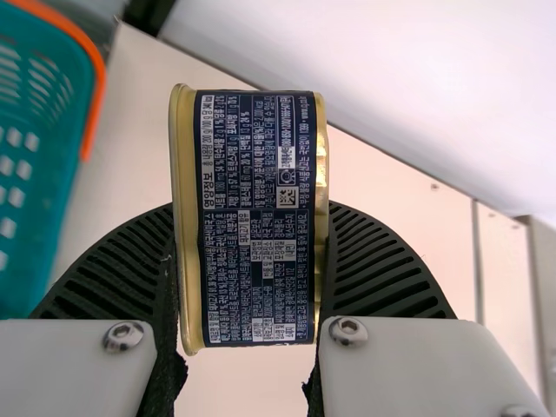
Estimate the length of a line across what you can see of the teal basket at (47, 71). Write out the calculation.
Physical size ≈ 22.4 cm
Edge pixels: (47, 23), (47, 284)
Size in pixels = 284 - 23 = 261 px
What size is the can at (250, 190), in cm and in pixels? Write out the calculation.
Physical size ≈ 8.1 cm
Edge pixels: (245, 91), (260, 344)
Size in pixels = sqrt((260 - 245)^2 + (344 - 91)^2) = 253 px
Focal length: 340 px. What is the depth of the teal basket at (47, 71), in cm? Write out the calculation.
Distance = focal length * physical size / size in pixels = 340 * 22.4 / 261 = 29.2 cm
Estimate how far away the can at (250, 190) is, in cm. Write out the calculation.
Distance = focal length * physical size / size in pixels = 340 * 8.1 / 253 = 10.9 cm
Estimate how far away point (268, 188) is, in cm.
10.3
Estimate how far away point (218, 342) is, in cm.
11.1
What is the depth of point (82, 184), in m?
0.325
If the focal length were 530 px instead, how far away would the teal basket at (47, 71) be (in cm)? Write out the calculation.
Distance = focal length * physical size / size in pixels = 530 * 22.4 / 261 = 45.5 cm
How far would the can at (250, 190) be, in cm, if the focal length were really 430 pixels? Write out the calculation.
Distance = focal length * physical size / size in pixels = 430 * 8.1 / 253 = 13.8 cm
